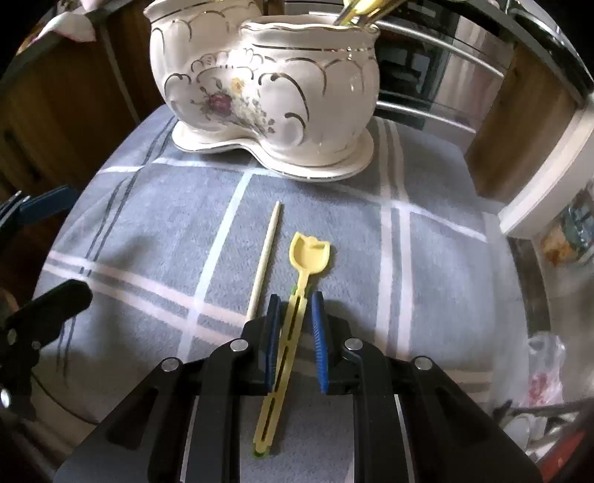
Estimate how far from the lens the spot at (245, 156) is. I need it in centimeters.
Around 18.7 centimetres.
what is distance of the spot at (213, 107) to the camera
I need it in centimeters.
Around 12.9 centimetres.
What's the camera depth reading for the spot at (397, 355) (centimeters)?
Around 11.3 centimetres.
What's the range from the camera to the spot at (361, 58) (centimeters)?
Around 8.7 centimetres.
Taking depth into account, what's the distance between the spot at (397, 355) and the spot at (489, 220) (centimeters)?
Around 107.5 centimetres.
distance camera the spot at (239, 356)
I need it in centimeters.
Around 7.1 centimetres.
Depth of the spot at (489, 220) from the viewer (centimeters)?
Around 77.6 centimetres.
